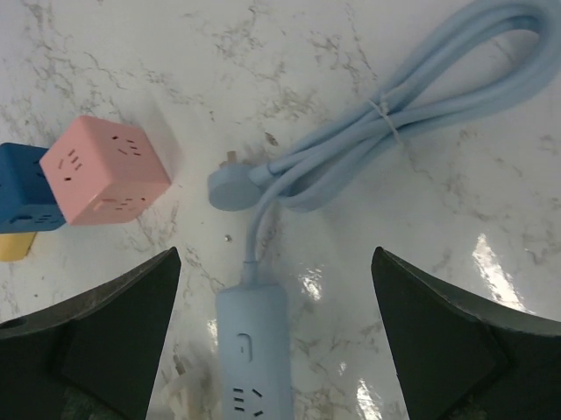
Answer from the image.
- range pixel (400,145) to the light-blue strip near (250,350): 6 in
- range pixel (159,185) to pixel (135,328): 7 in
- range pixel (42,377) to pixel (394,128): 8 in
